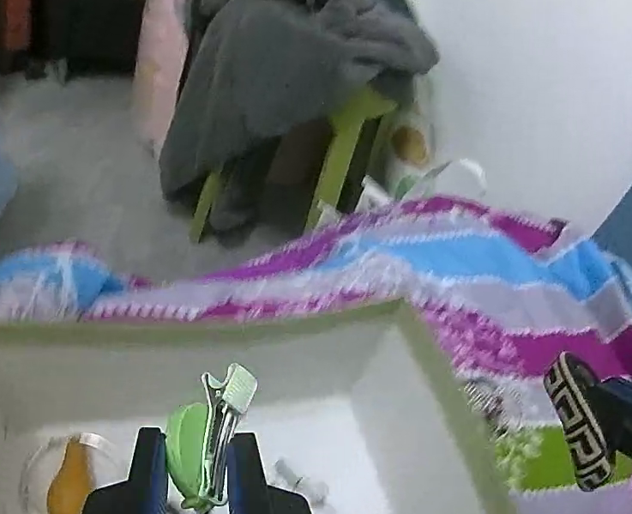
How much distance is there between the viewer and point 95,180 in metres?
1.137

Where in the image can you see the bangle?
(578, 423)

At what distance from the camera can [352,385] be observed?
13.92 inches

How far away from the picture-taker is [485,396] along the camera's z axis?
419 millimetres

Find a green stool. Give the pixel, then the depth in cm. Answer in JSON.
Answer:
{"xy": [343, 144], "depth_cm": 83.8}

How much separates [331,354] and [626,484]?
1.129 ft

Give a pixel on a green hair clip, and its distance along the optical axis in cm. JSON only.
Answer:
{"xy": [197, 449], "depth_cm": 11.3}

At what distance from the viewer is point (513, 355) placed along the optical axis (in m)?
0.463

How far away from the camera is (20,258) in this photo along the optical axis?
0.341m

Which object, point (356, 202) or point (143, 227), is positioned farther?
point (143, 227)

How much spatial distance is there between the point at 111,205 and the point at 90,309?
796 millimetres

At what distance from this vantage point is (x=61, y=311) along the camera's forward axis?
317 mm

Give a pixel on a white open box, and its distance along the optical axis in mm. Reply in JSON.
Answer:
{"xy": [454, 393], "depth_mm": 271}

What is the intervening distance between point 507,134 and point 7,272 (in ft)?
2.618

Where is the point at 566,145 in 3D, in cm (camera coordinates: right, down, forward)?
(39.1, -17.3, 73.5)

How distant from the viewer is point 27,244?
933 millimetres

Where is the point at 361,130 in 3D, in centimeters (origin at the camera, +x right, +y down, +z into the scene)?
(8.2, -21.4, 87.9)

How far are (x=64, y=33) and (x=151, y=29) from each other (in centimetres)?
44.0

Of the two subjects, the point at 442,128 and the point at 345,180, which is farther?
the point at 442,128

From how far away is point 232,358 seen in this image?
27.8cm

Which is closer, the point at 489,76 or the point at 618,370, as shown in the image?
the point at 618,370
